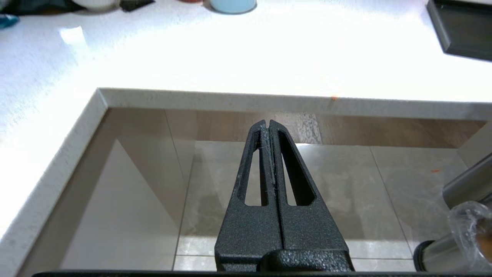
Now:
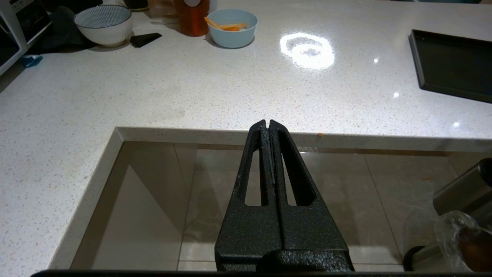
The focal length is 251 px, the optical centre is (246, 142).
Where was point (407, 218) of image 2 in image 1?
[416, 211]
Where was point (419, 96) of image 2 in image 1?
[444, 61]
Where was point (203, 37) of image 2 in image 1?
[201, 4]
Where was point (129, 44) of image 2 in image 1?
[119, 8]
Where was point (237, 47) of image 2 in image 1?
[238, 12]
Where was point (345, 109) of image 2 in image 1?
[361, 72]
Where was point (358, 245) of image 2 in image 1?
[365, 239]
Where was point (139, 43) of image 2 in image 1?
[130, 7]
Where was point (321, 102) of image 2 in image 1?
[334, 65]
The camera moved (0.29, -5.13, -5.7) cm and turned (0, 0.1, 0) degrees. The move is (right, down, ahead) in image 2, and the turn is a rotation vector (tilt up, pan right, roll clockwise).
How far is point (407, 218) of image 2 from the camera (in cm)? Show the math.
In image 1: (416, 211)
Lens distortion: small
With the camera's turn undone = (416, 211) rotated by (0, -0.1, 0) degrees = (415, 211)
Parallax in x = 415 − 407 = 8 px, too small to triangulate
Estimated depth ≈ 126.4 cm
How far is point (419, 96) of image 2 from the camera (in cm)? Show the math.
In image 1: (444, 61)
Lens distortion: small
With the camera's turn undone = (444, 61) rotated by (0, -0.1, 0) degrees = (443, 61)
Parallax in y = 61 − 96 = -35 px
Pixels from centre = 61 − 142 = -81 px
Depth = (focal length × move down − pixels from centre × move ahead) / parallax = (251 × (-5.13) − (-81) × (-5.7)) / (-35) = (-1287.63 − 461.7) / (-35) = -1749.33 / (-35) = 50.0 cm
